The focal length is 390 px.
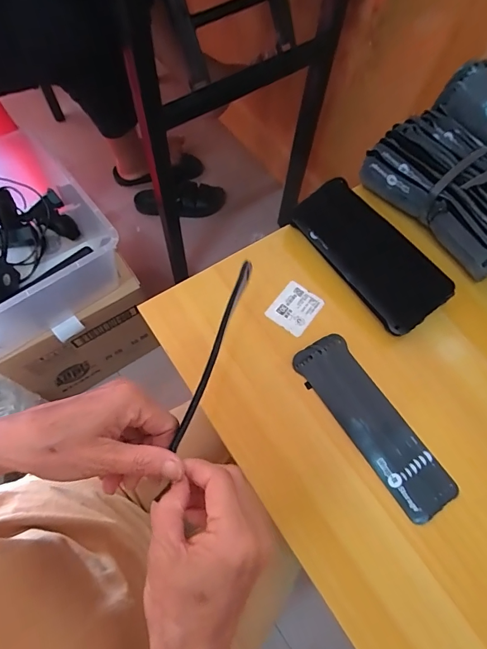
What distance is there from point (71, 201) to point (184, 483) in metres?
0.684

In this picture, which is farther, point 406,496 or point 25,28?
point 25,28

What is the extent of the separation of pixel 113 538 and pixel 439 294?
424mm

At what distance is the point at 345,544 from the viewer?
0.358 m

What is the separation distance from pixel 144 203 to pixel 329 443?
94.3 cm

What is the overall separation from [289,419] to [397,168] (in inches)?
12.80

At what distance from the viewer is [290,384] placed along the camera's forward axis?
0.424 meters

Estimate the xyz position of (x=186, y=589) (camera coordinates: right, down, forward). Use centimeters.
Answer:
(-3.1, 14.2, 20.7)

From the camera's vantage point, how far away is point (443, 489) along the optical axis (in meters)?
0.381

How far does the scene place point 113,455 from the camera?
0.797ft

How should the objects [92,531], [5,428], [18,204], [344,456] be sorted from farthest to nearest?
[18,204] → [344,456] → [92,531] → [5,428]

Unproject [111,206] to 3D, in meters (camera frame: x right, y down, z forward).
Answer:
(-0.403, -0.360, 1.178)

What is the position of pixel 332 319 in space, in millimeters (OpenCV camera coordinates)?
(104, -6, 450)

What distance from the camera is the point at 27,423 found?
241mm

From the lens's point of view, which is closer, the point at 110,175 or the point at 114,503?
the point at 114,503

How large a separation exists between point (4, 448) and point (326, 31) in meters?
0.735

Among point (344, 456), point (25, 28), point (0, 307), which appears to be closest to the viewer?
point (344, 456)

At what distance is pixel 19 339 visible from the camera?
0.631 meters

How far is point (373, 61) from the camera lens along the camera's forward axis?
74.1 cm

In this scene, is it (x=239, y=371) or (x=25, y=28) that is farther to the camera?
(x=25, y=28)

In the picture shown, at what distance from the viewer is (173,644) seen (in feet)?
0.660

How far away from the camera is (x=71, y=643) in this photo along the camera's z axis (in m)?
0.233

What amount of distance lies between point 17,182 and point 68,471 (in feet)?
2.105
